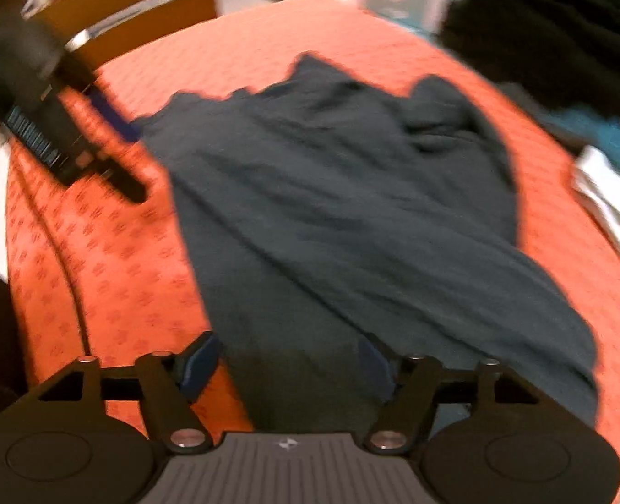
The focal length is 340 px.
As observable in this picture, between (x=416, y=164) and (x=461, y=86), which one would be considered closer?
(x=416, y=164)

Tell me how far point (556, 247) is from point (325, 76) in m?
0.303

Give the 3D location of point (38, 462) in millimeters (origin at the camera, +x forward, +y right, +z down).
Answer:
(36, -45, 36)

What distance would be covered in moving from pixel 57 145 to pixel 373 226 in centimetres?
21.4

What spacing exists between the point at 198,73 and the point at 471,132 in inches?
12.87

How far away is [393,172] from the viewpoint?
288 mm

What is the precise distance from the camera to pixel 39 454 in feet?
0.124

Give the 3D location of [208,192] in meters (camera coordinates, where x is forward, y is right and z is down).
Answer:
(0.273, -0.084, -0.050)

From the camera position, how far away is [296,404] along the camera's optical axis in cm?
19.6

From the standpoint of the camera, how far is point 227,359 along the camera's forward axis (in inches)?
8.21

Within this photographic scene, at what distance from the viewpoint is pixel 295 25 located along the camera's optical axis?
435 mm

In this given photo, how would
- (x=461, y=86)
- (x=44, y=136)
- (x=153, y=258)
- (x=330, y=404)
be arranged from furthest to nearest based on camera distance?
1. (x=461, y=86)
2. (x=153, y=258)
3. (x=330, y=404)
4. (x=44, y=136)

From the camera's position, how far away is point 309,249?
0.249 meters

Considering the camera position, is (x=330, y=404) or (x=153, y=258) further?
(x=153, y=258)

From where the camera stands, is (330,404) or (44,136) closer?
(44,136)

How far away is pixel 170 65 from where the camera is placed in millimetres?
381

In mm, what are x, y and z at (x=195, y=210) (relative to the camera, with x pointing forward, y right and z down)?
(266, -93, -34)

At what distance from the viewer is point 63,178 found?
0.435 ft

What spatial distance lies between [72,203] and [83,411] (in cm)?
29.6

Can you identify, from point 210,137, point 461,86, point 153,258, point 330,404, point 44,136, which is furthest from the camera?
point 461,86

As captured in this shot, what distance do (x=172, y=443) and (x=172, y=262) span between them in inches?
8.19

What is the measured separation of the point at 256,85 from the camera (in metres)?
0.353

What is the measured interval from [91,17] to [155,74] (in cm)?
35.2
